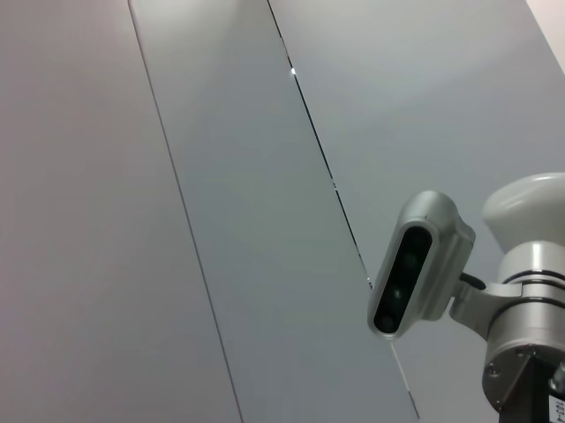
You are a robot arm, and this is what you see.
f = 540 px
Input: Which is the far one, pixel [364, 261] or pixel [298, 402]?
Output: Pixel [364, 261]
Input: the depth at pixel [220, 307]? Give it in metres.
Output: 0.603m
Input: ok so pixel [41, 145] and pixel [513, 138], which one is further away from the camera in this shot
Output: Pixel [513, 138]
Input: Tell me the distance between the camera and pixel [478, 50]. Give it in metres.
Output: 0.720m
Input: camera to pixel [193, 285] distance pls
Give it in metres.
Output: 0.586m
Input: If you measured straight from pixel [364, 261] to pixel [513, 138] with a ruler, what would you get? Give it in metres.
Output: 0.272m
